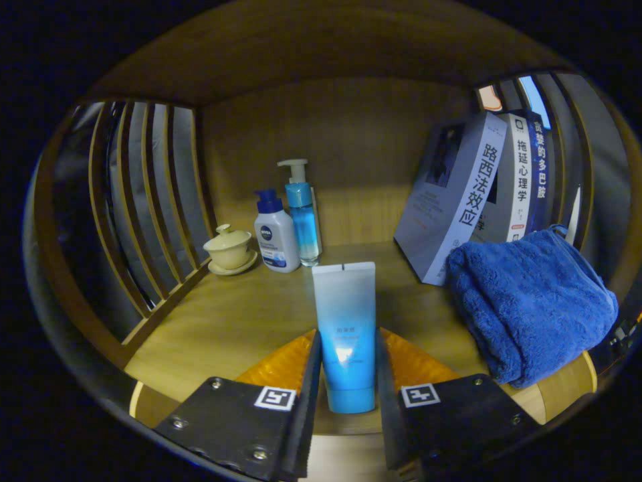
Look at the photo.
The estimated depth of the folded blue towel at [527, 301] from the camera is 10.0 cm.
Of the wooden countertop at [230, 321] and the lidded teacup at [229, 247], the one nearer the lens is the wooden countertop.
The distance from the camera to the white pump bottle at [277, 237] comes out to 30.2 cm.
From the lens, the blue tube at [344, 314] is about 11.7 cm away.
